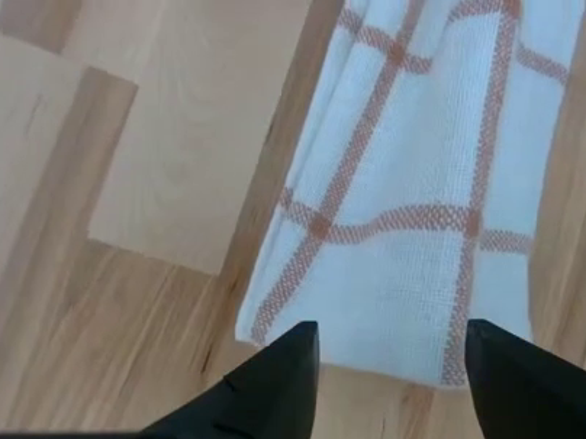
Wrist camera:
Given the gripper's current pointing direction, how far ahead of the fingertips is the cloth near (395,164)?
A: 2.7 inches B: 4.6 inches C: 1.6 inches
A
To center the gripper's aim on the cloth, which vertical direction in the camera picture?
A: up B: down
A
